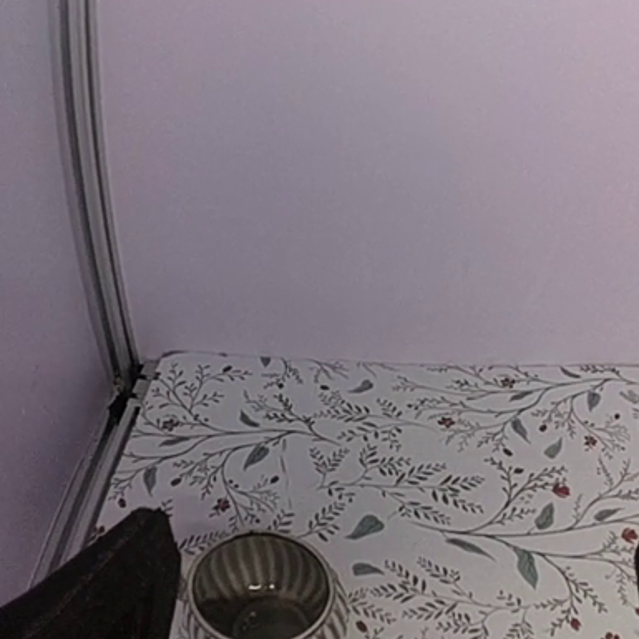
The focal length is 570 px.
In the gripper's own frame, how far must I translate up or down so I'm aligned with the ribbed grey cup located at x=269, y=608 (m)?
down by 0.269 m
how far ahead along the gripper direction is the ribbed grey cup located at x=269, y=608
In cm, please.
13.3 cm
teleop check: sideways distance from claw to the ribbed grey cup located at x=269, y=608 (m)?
left by 0.094 m
